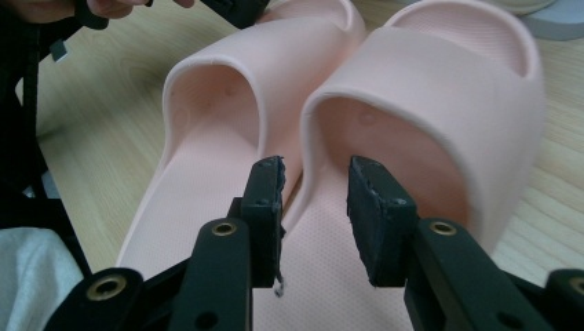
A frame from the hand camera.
Seen from the camera, pixel (263, 253) lies at a depth of 0.077 m.
Looking through the camera, pixel (102, 159) is about 0.274 m away.
In camera coordinates, pixel (311, 149) has a depth of 0.148 m.
Pixel (510, 59) is at a depth of 0.159 m.
The estimated depth of pixel (216, 156) from the camera is 0.212 m.
